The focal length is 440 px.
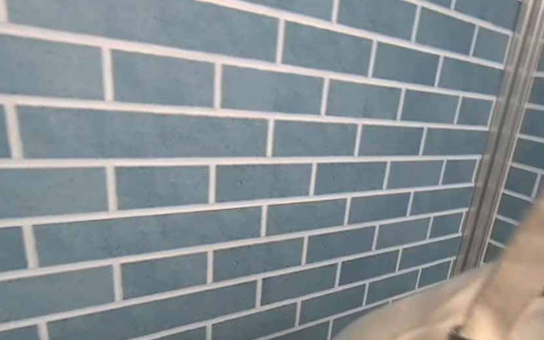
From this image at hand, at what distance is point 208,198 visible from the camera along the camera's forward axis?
1.488 ft

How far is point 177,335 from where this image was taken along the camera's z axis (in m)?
0.464

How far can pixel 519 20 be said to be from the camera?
0.664 m

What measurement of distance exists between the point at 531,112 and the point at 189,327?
585 millimetres

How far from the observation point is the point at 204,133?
1.437ft

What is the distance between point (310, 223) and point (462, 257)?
363 mm

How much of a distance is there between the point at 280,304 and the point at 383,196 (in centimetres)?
19.7

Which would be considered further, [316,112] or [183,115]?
[316,112]

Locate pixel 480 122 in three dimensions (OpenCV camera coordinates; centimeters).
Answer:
(32.1, -6.5, 67.9)

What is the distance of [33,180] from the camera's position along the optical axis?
1.219 feet

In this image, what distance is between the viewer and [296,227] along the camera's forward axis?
52.4cm

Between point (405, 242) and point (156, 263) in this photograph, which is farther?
point (405, 242)

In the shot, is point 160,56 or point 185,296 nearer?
point 160,56

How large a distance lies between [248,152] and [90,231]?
16.3cm

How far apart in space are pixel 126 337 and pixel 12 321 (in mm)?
96

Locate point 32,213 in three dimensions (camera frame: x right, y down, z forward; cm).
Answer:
(-18.6, 3.6, 37.5)

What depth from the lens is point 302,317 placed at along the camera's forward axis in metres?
0.563

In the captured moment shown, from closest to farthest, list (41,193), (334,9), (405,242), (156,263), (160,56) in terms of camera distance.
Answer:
(41,193) → (160,56) → (156,263) → (334,9) → (405,242)

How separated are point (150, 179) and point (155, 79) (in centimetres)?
7.8

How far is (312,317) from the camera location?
576 mm

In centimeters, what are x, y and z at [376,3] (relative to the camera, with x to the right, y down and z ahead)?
(11.5, -16.0, 51.7)

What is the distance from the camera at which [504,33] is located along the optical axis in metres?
0.656

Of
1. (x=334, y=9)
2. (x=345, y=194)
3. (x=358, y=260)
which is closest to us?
(x=334, y=9)
